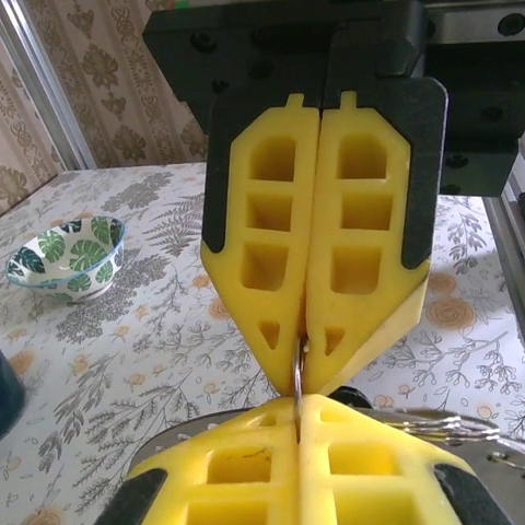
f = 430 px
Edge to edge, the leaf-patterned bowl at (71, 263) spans 0.12 m.
